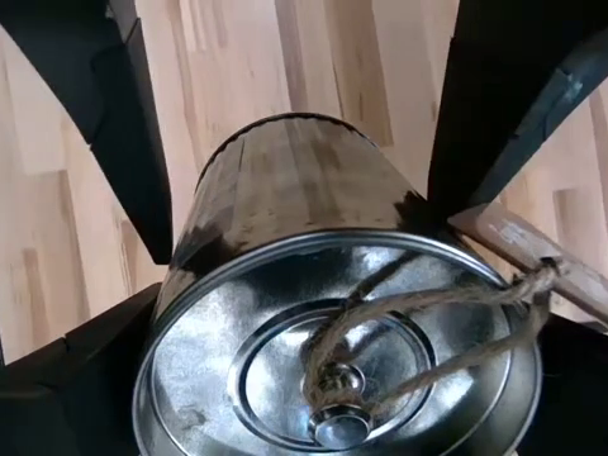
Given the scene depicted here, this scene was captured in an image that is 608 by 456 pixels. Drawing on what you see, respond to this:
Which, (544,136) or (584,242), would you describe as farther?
(584,242)

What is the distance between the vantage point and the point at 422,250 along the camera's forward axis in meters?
0.067

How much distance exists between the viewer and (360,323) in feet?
0.239

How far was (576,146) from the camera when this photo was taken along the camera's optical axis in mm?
384

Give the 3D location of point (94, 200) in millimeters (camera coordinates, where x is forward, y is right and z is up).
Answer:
(389, -204, 27)

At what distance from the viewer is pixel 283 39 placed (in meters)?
0.386

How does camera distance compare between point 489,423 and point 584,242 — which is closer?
point 489,423

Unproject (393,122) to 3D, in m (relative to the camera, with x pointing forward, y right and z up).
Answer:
(0.386, 0.083, 0.098)

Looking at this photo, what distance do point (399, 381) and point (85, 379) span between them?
5.5 cm

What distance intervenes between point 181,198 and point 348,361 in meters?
0.340

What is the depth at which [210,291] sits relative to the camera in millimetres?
67

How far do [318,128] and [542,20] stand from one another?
59 mm

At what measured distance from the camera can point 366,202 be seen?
7.6cm

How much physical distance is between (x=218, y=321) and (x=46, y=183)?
0.401 m

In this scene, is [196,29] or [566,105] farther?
[196,29]

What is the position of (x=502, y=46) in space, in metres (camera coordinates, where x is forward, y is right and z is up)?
(0.102, 0.048, 0.044)

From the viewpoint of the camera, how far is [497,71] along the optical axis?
10.3 cm

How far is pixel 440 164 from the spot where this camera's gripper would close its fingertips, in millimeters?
52

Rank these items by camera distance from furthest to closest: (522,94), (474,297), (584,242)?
(584,242) → (522,94) → (474,297)

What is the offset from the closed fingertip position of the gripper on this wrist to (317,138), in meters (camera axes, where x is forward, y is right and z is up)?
(0.004, -0.002, 0.043)

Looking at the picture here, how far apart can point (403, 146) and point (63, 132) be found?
327mm

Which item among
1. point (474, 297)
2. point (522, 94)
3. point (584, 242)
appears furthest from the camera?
point (584, 242)

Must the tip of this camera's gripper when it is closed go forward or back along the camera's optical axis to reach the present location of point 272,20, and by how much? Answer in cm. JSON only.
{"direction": "forward", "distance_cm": 27.6}

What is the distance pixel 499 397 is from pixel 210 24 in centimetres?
39.9

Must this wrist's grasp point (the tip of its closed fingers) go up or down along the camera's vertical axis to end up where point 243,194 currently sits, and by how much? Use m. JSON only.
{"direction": "up", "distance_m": 0.026}

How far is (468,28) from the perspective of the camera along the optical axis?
0.112 m

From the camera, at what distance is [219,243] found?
72 mm
